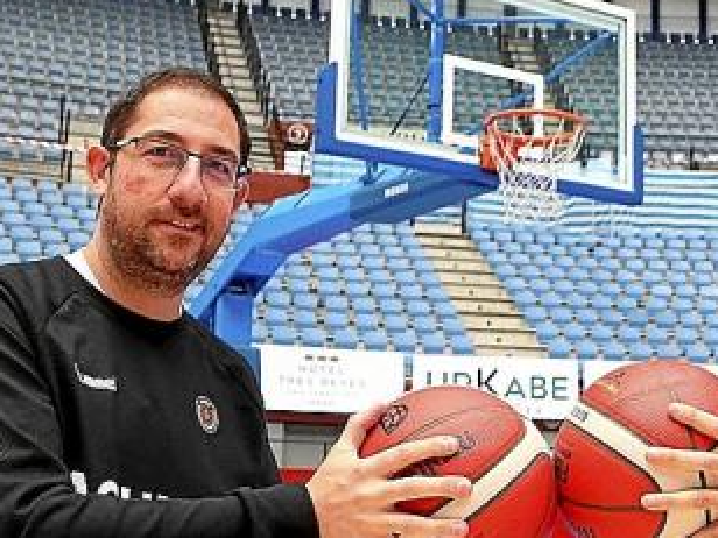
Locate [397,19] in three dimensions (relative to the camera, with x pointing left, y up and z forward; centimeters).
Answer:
(-27, 172, 837)

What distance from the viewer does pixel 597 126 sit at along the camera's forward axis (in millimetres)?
7854

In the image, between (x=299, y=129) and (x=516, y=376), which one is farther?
(x=299, y=129)

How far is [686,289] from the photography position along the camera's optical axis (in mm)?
16794

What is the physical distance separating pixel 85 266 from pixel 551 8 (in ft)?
21.4

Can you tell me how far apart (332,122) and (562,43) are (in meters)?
3.39

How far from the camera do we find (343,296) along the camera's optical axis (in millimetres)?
15263

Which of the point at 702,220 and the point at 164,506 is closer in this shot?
the point at 164,506

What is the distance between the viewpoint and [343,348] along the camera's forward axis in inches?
537

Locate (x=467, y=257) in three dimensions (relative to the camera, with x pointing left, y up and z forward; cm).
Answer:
(-159, 17, 1748)

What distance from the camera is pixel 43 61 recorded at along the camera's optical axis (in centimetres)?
1999

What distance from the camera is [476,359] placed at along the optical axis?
13.0 m

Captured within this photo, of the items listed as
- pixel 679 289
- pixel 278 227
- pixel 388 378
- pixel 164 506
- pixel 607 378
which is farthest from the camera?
pixel 679 289

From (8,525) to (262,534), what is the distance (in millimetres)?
320

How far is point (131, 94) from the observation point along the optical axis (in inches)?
80.9

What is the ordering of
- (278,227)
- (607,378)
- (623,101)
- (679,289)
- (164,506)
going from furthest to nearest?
(679,289)
(623,101)
(278,227)
(607,378)
(164,506)

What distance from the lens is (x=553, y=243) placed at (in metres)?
18.0

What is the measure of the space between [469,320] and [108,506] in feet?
46.8

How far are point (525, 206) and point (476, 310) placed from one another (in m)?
8.15

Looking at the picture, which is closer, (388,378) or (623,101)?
(623,101)

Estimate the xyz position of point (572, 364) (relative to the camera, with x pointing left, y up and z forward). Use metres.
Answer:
(-2.40, -1.08, 13.29)

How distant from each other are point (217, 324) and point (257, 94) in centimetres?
1436

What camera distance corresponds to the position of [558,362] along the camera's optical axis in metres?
13.2
